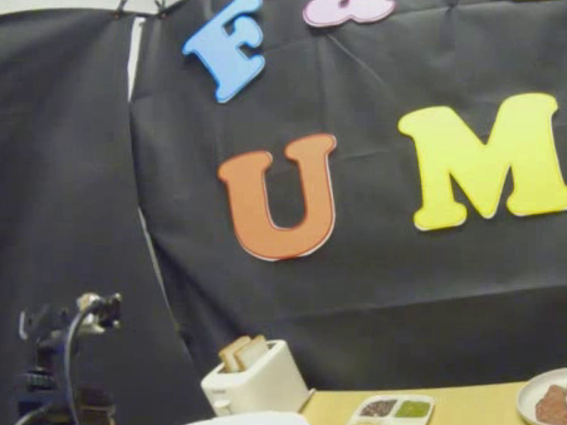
> Where along the depth axis is pixel (565,179), counting from the camera?
680 millimetres
> Need depth of pixel (555,332) from the camera.
657 millimetres
> How far from the camera would you say pixel (500,30) is?
756 millimetres
> How far does the camera sit from pixel (370,343)?
858 millimetres
> Checking: how far is pixel (500,161) from my camera right now?
755 millimetres
> Now find how far pixel (500,30) is from pixel (500,161).
370 millimetres
> i need the depth for pixel (333,351)
898 millimetres
> Report the depth value at pixel (284,275).
957 millimetres
